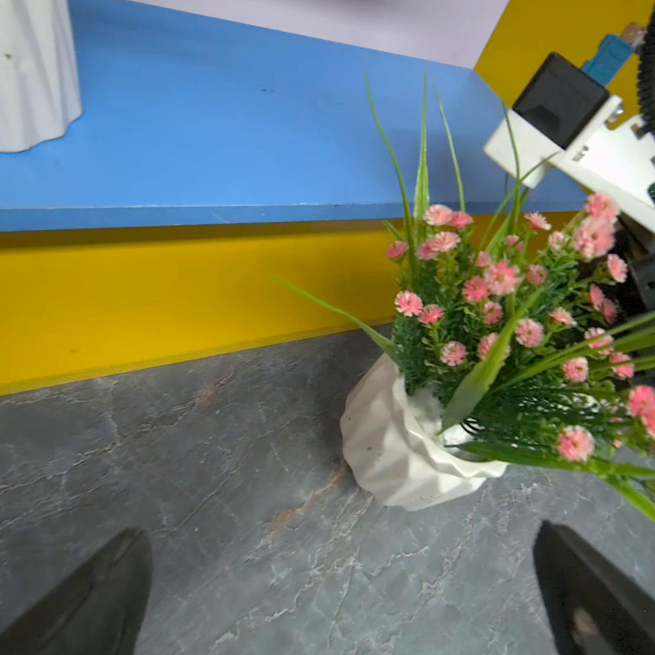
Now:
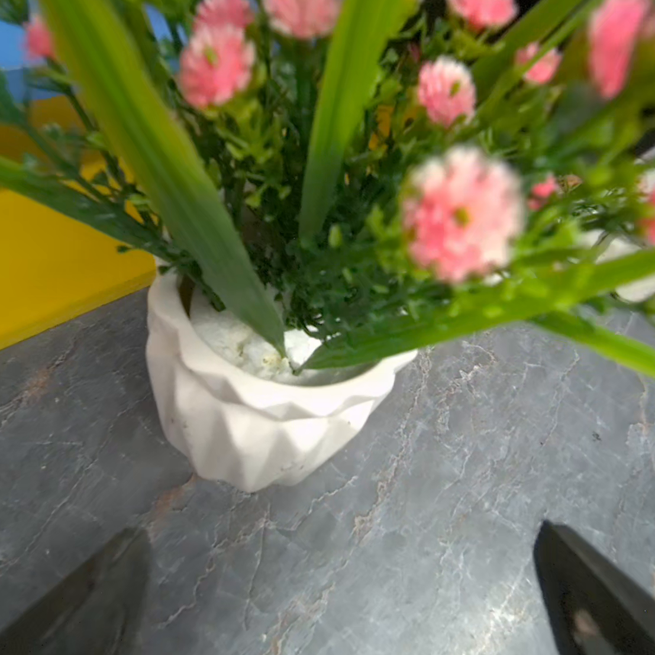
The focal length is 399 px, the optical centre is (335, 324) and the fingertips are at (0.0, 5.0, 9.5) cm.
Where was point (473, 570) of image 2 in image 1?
out of view
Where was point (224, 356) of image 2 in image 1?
[412, 421]
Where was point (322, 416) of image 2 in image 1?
[463, 477]
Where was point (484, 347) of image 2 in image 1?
[543, 470]
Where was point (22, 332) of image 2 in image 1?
[203, 352]
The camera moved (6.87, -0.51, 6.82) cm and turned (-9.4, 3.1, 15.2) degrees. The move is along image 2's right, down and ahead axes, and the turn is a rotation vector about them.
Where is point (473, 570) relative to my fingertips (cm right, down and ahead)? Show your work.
In image 1: out of view, so can't triangulate
Estimated depth ≈ 23.2 cm
Right of the camera ≈ 8.0 cm
Down from the camera ≈ 13.4 cm
From the fingertips = (right, down, depth) - fingertips = (8.0, 13.4, 23.2) - (0.0, 5.0, 9.5) = (8.0, 8.4, 13.7) cm
Between the fingers? no
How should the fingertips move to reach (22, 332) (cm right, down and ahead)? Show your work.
In image 1: (203, 352)
Lens distortion: small
Without the rotation = (203, 352) rotated by (9.4, -3.1, -15.2) degrees = (183, 324)
Disparity in x = 183 - 22 = 161 px
Pixels from centre = 183 - 335 = -152 px
Depth = (focal length × move right - pixels from centre × move ahead) / disparity = (399 × 6.87 - (-152) × 6.82) / 161 = (2741.13 - (-1036.64)) / 161 = 3777.77 / 161 = 23.5 cm
Right of the camera = (x - centre x) × depth / focal length = (22 - 335) × 23.5 / 399 = -18.4 cm
Down from the camera = (y - centre y) × depth / focal length = (332 - 324) × 23.5 / 399 = 0.5 cm
From the fingertips = (right, down, depth) - fingertips = (-18.4, 0.5, 23.5) - (0.0, 5.0, 9.5) = (-18.4, -4.5, 14.0) cm
Between the fingers? no
